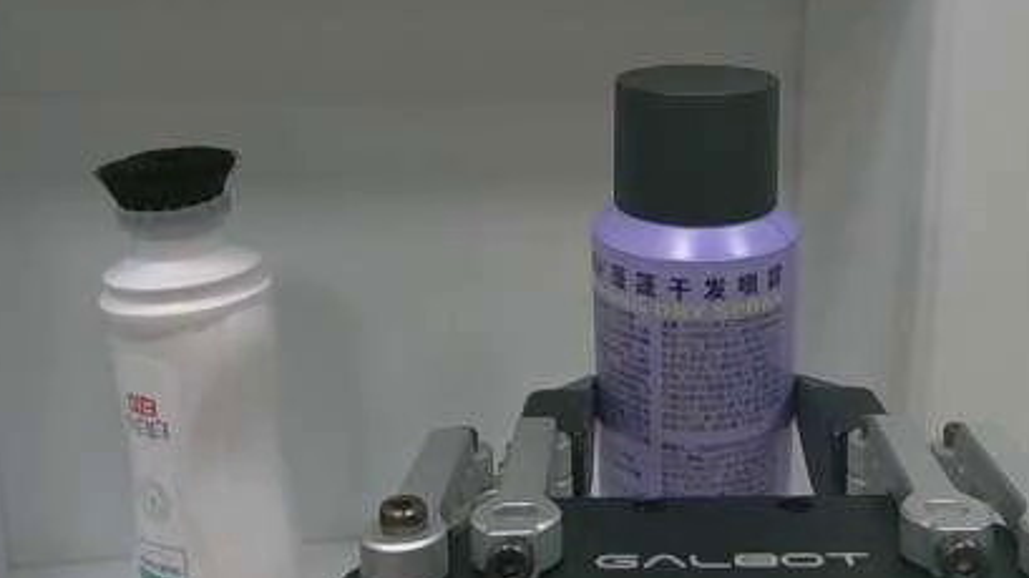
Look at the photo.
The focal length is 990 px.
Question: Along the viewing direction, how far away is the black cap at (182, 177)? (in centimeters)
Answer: 24.0 centimeters

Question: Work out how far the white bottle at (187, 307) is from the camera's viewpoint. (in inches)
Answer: 9.3 inches

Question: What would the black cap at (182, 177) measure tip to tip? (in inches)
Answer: 1.1 inches

